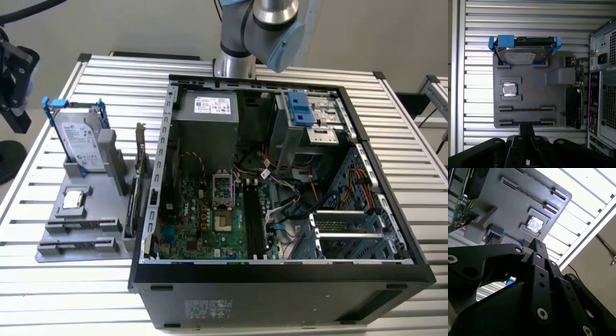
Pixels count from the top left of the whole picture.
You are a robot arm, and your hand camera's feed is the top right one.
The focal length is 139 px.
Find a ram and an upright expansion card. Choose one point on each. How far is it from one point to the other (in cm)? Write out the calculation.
Ram: pixel (526, 109), depth: about 37.2 cm
Upright expansion card: pixel (574, 105), depth: about 31.3 cm
Offset across the image: about 10.6 cm
Depth offset = 37.2 - 31.3 = 5.9 cm
Straight-line distance = sqrt(offset across the image^2 + depth offset^2) = sqrt(10.6^2 + 5.9^2) = 12.1 cm
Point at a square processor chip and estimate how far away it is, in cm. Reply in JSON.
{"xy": [509, 89], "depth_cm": 36.1}
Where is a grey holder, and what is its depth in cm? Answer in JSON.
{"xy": [533, 88], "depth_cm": 37.2}
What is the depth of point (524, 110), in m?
0.370
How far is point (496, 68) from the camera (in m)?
0.370
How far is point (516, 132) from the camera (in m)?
0.380
